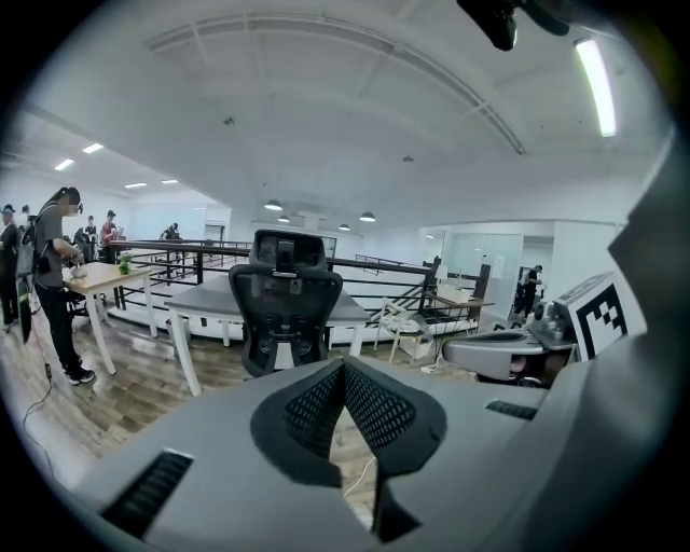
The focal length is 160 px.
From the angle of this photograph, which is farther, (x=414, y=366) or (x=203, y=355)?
(x=414, y=366)

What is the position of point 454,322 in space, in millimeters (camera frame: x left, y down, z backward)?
(-1728, 756, -2235)

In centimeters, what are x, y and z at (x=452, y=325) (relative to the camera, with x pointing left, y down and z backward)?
(-168.4, 78.6, -222.8)

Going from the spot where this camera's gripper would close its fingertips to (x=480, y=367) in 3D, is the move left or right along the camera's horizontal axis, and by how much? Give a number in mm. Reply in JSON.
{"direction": "right", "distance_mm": 121}

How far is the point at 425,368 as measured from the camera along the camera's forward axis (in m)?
1.494

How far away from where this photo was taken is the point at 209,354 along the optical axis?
1.189 m

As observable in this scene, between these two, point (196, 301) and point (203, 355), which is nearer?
point (196, 301)

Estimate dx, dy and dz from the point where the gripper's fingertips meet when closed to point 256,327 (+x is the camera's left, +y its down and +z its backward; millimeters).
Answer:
(461, 211, -633)

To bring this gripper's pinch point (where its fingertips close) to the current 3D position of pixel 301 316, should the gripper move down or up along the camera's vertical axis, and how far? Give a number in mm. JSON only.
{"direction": "down", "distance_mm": 154}

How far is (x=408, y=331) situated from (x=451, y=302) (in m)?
0.591

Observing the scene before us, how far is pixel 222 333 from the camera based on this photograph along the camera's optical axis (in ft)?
4.649

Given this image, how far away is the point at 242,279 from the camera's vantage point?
628mm

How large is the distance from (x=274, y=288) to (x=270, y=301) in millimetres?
77

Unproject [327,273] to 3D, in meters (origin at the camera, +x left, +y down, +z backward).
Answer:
(0.078, -0.009, -0.696)

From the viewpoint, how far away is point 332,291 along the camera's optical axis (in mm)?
748

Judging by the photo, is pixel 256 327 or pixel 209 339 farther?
pixel 209 339

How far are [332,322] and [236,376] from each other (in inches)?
40.55

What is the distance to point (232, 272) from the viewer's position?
23.83 inches

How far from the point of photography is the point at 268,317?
74.6 centimetres

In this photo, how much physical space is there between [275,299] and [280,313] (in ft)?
0.281

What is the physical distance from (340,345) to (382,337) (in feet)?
1.696

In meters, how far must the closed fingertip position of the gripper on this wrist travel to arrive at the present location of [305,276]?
0.576

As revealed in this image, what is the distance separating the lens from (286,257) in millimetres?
582

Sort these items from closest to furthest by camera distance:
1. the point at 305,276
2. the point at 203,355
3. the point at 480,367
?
the point at 480,367
the point at 305,276
the point at 203,355

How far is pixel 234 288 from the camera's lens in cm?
63.0

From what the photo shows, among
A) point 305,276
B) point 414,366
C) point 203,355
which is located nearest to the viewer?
point 305,276

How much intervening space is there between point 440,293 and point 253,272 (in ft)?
6.215
